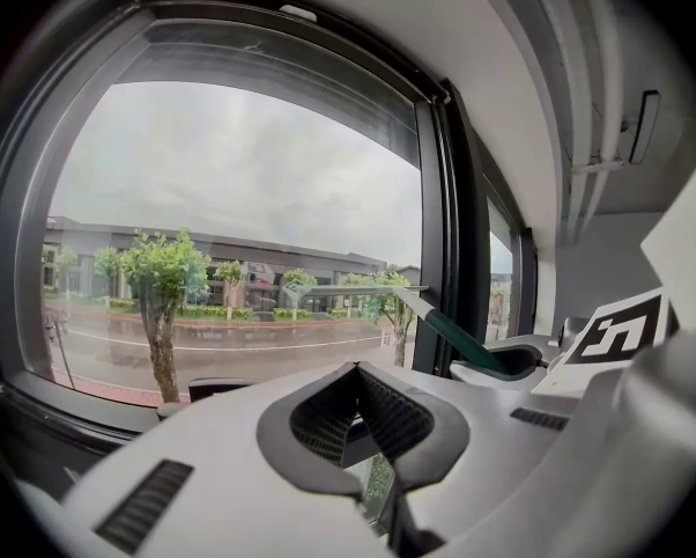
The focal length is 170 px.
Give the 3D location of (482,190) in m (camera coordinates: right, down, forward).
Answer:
(0.307, -0.204, 0.311)

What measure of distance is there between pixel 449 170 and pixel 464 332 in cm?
34.1

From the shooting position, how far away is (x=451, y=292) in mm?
303

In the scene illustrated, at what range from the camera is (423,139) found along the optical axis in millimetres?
363

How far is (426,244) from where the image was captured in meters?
0.359

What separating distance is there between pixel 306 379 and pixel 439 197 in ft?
1.321

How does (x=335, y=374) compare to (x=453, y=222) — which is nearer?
(x=335, y=374)

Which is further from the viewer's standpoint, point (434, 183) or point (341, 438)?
point (434, 183)

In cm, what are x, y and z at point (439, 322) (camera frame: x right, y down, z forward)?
(10.8, 5.1, 18.7)

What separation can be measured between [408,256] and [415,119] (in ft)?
1.390

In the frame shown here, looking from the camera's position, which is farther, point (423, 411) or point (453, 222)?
point (453, 222)

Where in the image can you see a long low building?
[251, 261]

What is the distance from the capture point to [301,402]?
0.206 feet

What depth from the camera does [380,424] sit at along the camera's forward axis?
3.06 inches

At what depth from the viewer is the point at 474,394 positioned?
0.057 m

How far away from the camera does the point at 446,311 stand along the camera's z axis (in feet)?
1.007

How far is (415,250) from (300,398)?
0.373 meters

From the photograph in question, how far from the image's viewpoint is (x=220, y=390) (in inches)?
5.77
